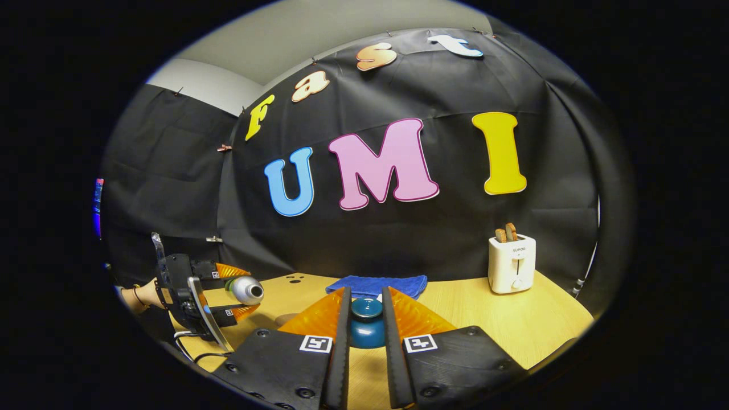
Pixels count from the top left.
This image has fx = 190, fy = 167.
The estimated depth of the cloth at 376,284 from the camera is 0.608m.
Subtracting the depth of the blue teacup lid at 367,307 from that of the surface at 255,127 gives 0.921m.
Looking through the camera, the surface at 307,270 is about 0.839m away.
Between the surface at 223,171 and the surface at 414,211, the lens is nearest to the surface at 414,211.
Looking through the camera, the surface at 276,311 is about 0.428m away.
As the crow flies, the surface at 255,127 to the surface at 223,171 is 0.470m.
Of the surface at 278,210 and the surface at 401,322, nearest the camera position is the surface at 401,322.
